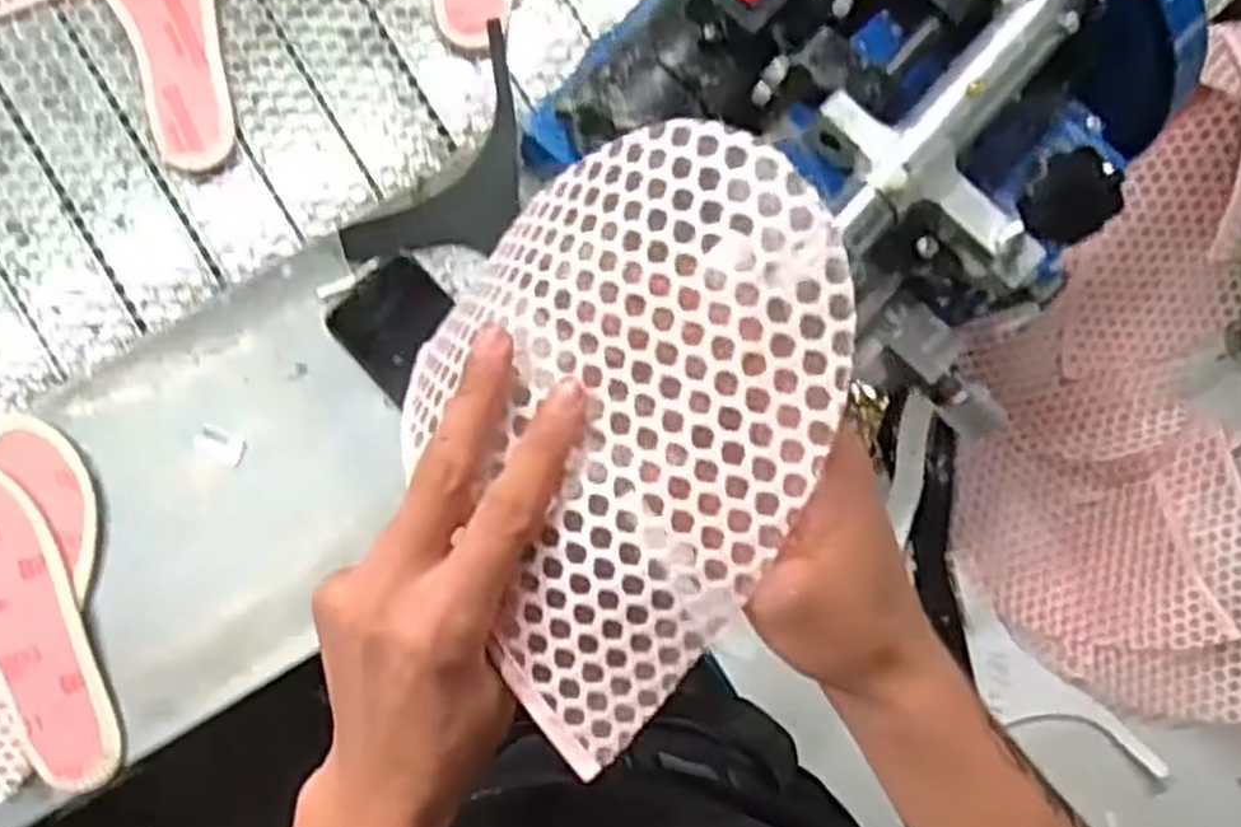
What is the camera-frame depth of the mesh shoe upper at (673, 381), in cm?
31.3
